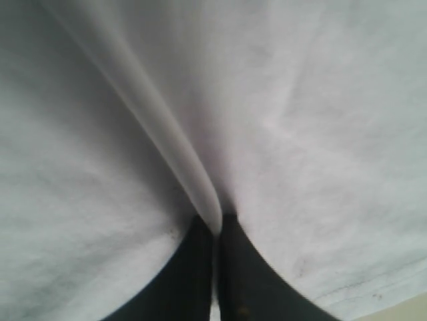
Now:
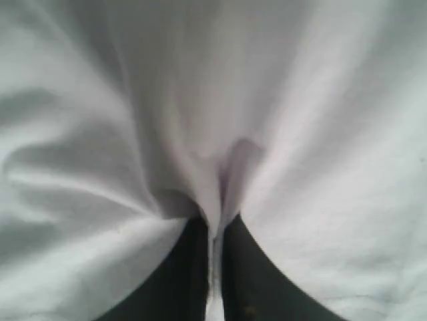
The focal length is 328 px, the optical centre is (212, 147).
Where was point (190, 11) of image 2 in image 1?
out of view
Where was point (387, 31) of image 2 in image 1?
out of view
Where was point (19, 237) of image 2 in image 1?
out of view
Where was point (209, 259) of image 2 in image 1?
on the gripper
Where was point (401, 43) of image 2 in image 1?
out of view
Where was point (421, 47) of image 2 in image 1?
out of view
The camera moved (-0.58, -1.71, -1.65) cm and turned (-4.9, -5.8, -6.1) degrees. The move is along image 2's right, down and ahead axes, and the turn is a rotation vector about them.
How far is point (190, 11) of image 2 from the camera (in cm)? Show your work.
In image 1: out of view, so can't triangulate
Estimated depth ≈ 9.1 cm
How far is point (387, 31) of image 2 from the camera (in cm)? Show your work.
In image 1: out of view, so can't triangulate
Estimated depth ≈ 9.5 cm
